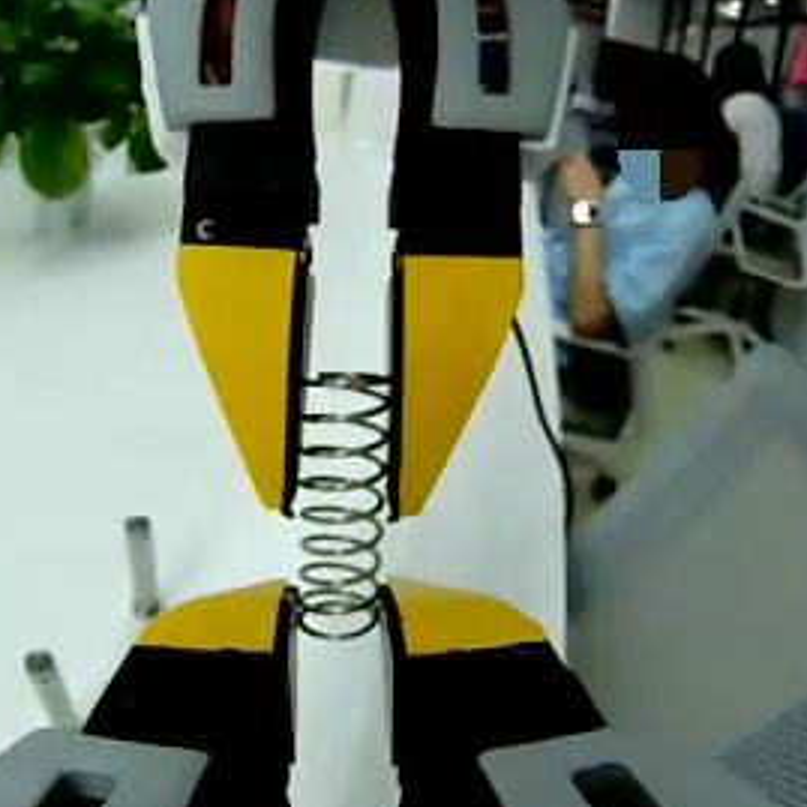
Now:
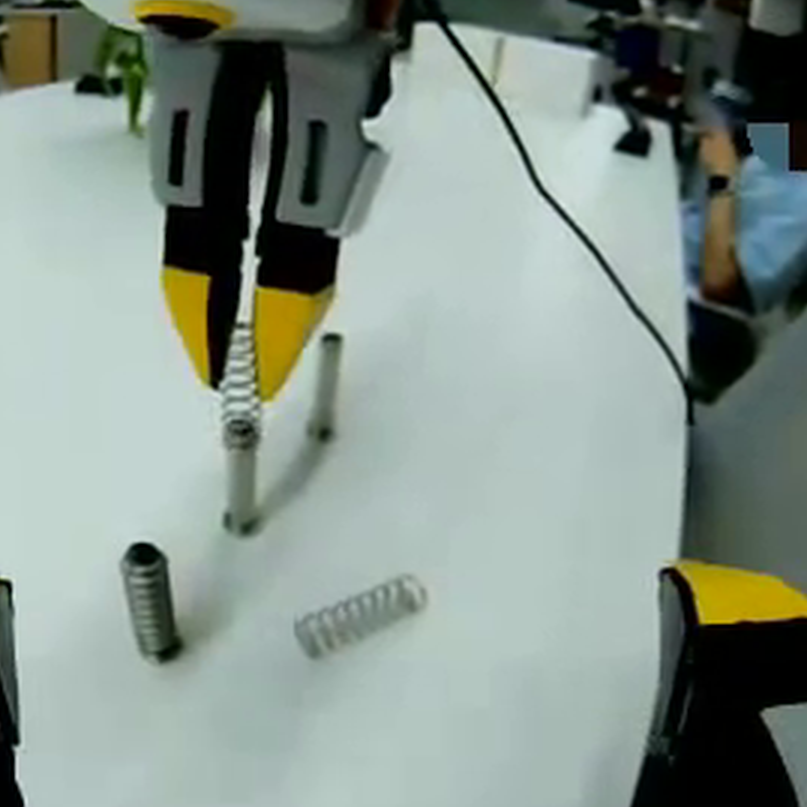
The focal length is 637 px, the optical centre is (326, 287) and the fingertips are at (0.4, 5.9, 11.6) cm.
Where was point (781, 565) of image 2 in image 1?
[662, 705]
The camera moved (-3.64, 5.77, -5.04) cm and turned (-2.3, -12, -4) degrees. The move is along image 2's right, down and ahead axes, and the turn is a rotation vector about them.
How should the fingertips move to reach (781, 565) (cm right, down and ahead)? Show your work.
Same point in image 1: (662, 705)
Lens distortion: too large to triangulate
Depth ≈ 22.2 cm
Right of the camera ≈ 21.5 cm
Down from the camera ≈ 13.1 cm
Offset = (right, down, depth) - fingertips = (21.5, 13.1, 22.2) - (0.4, 5.9, 11.6) = (21.1, 7.2, 10.6) cm
Between the fingers? no
